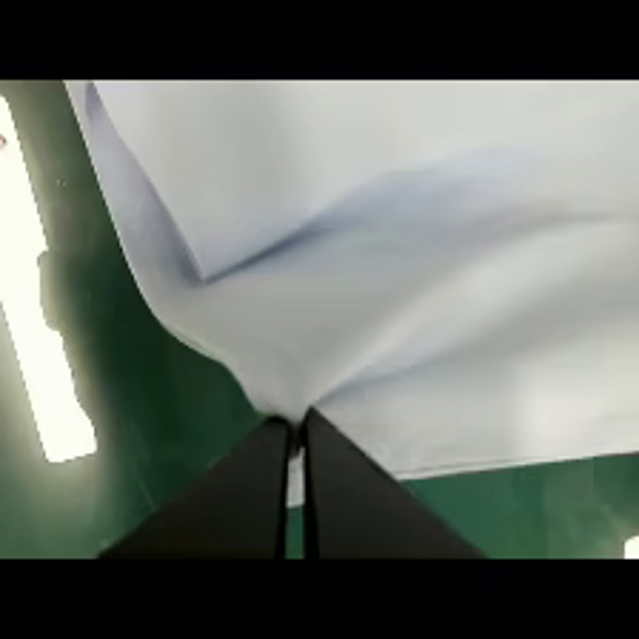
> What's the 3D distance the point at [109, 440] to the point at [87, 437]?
~10 millimeters
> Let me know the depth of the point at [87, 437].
~314 millimeters
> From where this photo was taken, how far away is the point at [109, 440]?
~316 millimeters
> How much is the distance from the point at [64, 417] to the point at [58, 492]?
~36 millimeters
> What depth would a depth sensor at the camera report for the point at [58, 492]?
~315 millimeters
